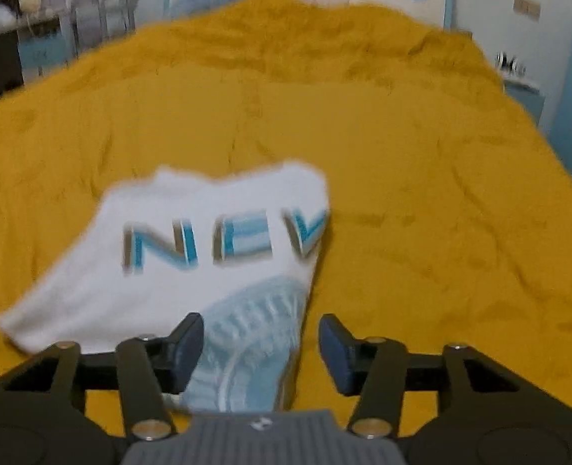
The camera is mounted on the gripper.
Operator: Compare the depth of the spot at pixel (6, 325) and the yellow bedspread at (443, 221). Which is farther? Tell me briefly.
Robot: The yellow bedspread at (443, 221) is deeper.
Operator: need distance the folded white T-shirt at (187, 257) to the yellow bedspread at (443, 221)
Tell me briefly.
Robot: I'd say 30.2cm.
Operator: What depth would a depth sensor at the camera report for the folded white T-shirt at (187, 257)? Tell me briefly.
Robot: The depth is 32.6cm.
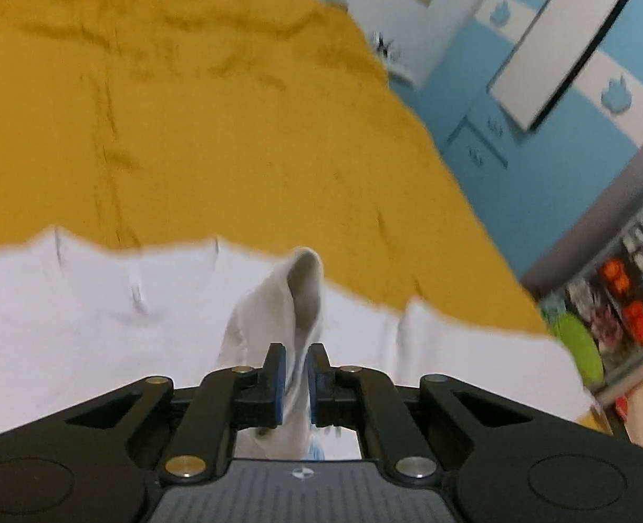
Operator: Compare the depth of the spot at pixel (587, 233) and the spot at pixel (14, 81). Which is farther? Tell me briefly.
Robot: The spot at pixel (587, 233) is deeper.
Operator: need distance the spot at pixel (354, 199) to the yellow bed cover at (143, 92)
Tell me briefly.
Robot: I'd say 35.7cm.
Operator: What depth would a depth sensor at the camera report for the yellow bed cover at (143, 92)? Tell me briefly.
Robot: The depth is 50.7cm.
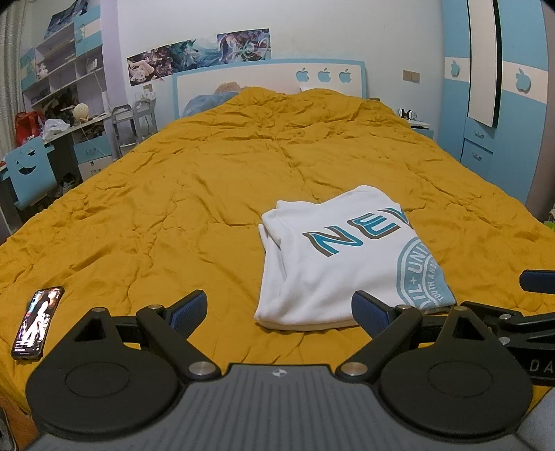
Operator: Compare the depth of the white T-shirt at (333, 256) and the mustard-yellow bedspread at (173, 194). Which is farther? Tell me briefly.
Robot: The mustard-yellow bedspread is deeper.
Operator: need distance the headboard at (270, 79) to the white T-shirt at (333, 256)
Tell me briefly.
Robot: I'd say 189.1cm.
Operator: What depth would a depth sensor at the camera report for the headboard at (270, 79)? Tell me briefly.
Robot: The depth is 176.9cm.
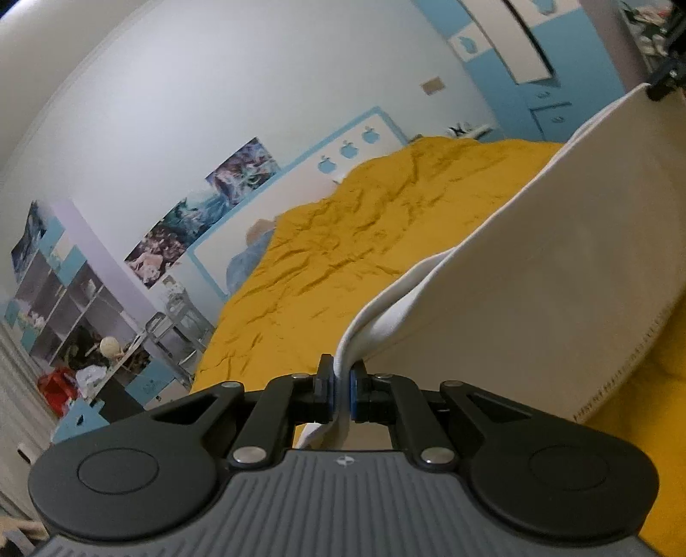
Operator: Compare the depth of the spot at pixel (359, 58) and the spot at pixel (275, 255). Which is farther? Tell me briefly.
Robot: The spot at pixel (359, 58) is deeper.
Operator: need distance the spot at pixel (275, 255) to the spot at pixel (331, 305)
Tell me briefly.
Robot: I'd say 70.6cm.
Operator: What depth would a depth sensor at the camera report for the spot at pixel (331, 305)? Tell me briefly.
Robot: The depth is 84.3cm.
